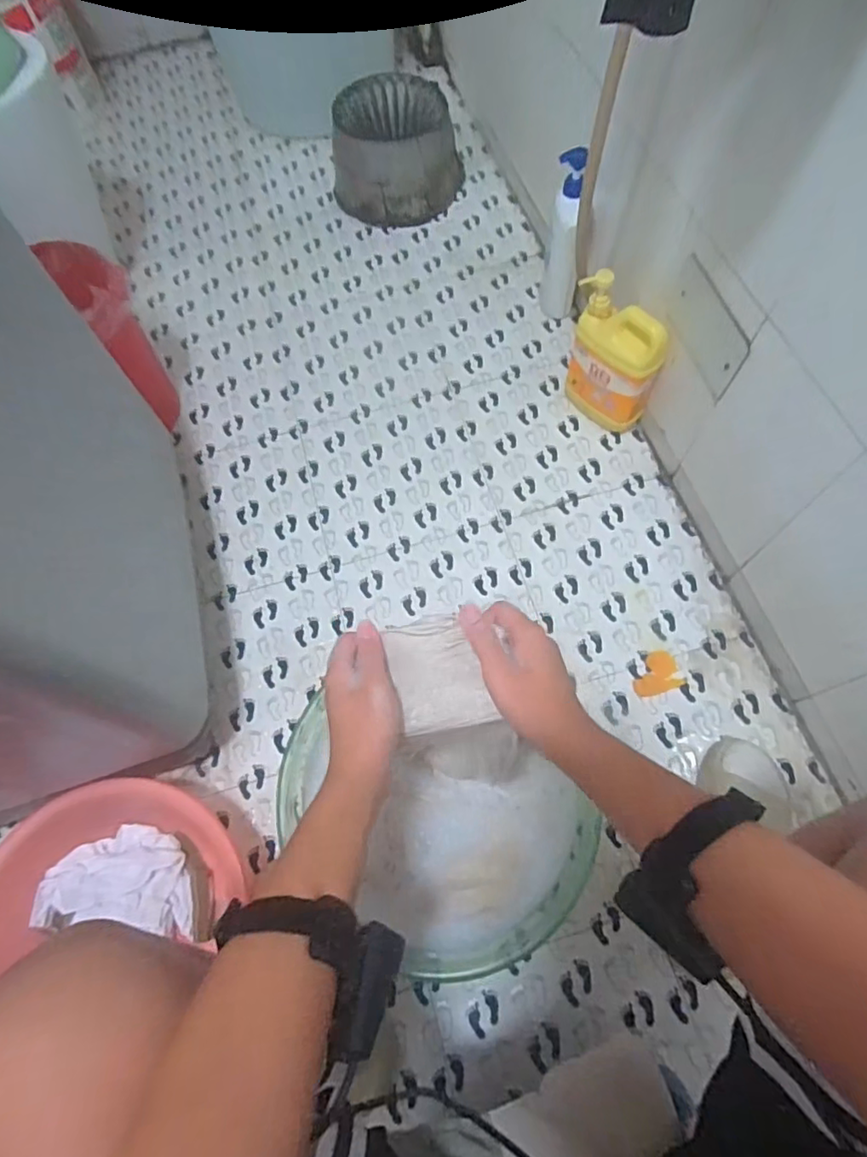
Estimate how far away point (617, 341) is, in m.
0.898
